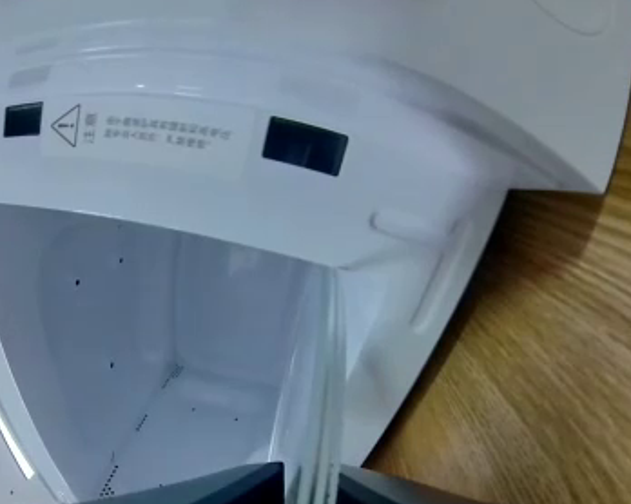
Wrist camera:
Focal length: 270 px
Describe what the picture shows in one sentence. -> A close-up view shows an open white plastic appliance with a warning triangle and printed text on its rim, next to a brown wood-grained surface, with dark gripper parts at the bottom edge.
Which of the warning label at (156, 131) and the point at (220, 345) is the camera farther from? -> the point at (220, 345)
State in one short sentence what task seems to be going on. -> The gripper seems to be reaching into or handling part of an open white appliance.
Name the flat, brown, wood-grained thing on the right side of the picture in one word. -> Table
what's the real distance the point at (89, 350) to the warning label at (156, 131)
Give it in meters. -> 0.223 m
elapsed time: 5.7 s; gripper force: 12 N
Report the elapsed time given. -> The elapsed time is 5.7 s.
Depth to the point at (392, 358), please. Give it in meters. -> 0.096 m
